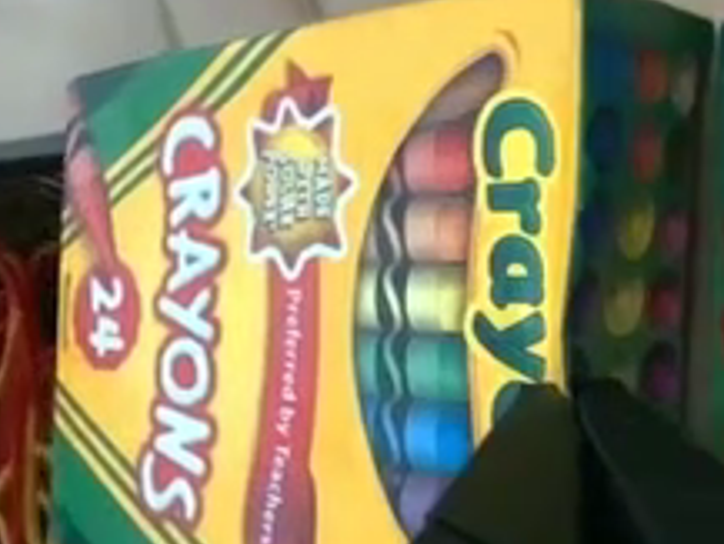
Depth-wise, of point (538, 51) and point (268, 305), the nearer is point (538, 51).
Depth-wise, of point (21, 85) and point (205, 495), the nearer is point (205, 495).
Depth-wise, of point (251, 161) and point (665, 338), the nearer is point (665, 338).
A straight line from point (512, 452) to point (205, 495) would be 0.064 meters long.
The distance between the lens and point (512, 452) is 0.086 meters.
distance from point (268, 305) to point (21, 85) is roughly 0.223 meters
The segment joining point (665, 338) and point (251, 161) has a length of 0.056 meters.
